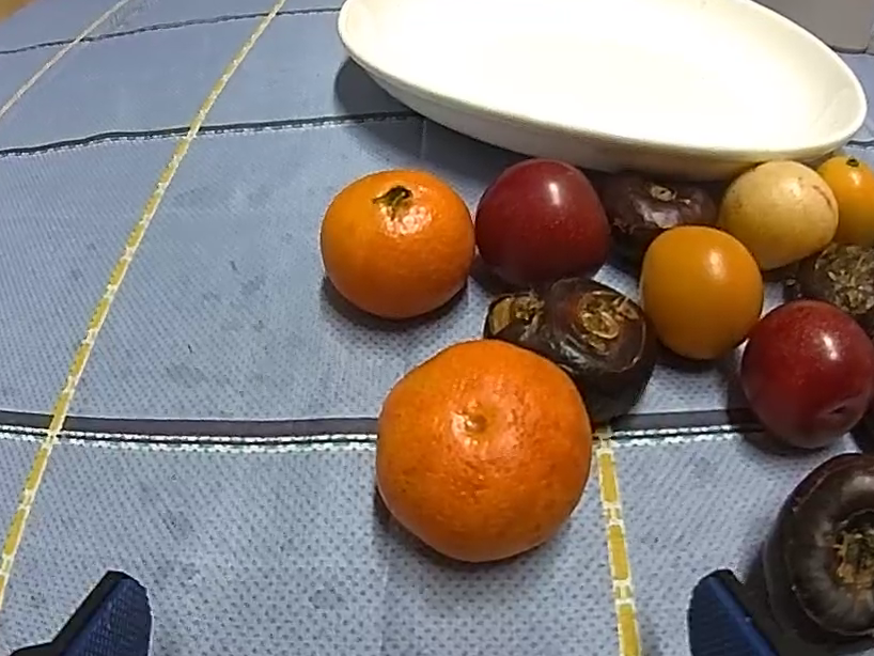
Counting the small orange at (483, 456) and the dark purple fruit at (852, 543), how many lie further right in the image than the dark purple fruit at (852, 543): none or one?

None

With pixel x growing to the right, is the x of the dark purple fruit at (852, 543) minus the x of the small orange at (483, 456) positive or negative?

Positive

